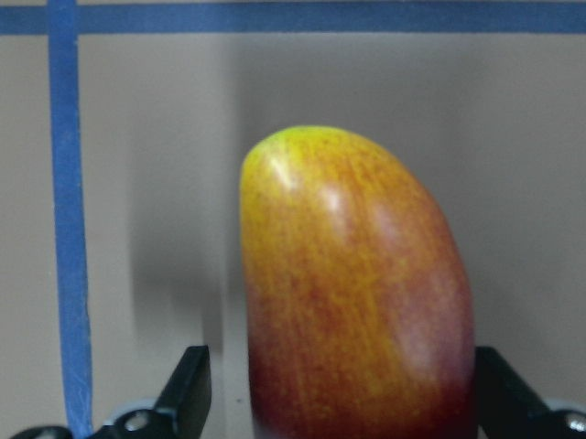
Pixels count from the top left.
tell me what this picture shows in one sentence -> a close-up of a shiny red and yellow fruit that looks like a mango, with dark gripper fingers on either side and strips of blue tape on a pale surface.
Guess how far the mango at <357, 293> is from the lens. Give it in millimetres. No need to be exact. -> 101
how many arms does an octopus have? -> an octopus has eight arms.
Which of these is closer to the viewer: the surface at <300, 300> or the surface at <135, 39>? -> surface at <300, 300>
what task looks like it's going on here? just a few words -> gripping a mango-like fruit
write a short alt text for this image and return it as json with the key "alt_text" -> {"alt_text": "a red and yellow mango-like fruit between gripper fingers, over a pale surface with blue tape lines"}
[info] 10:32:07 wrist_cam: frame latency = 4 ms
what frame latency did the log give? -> the log gave a frame latency of 4 ms.
